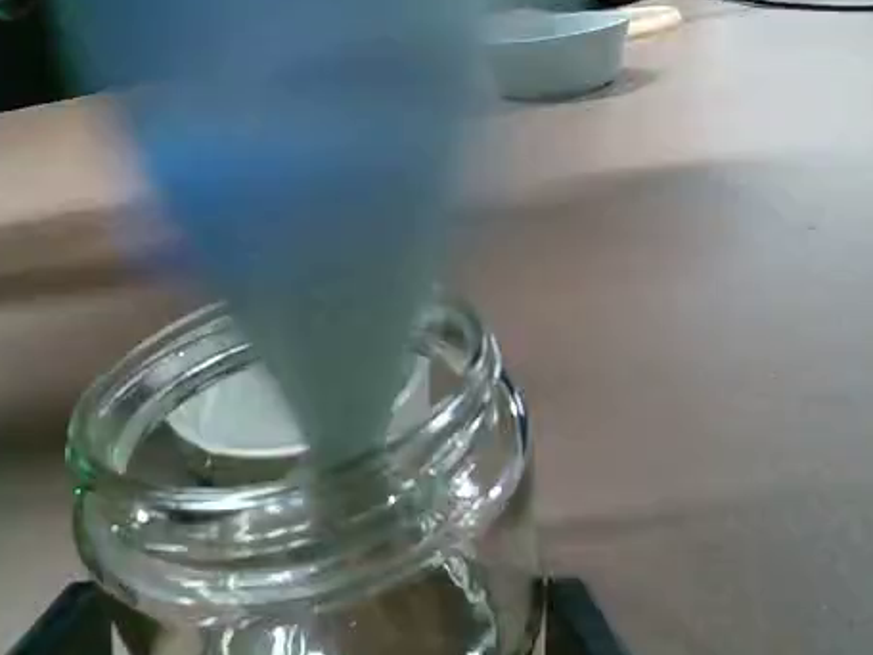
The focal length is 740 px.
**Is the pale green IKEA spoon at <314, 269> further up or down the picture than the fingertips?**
up

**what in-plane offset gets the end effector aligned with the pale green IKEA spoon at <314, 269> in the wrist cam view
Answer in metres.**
left: 0.00 metres, up: 0.07 metres

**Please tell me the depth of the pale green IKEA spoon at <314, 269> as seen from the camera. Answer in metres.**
0.12 metres

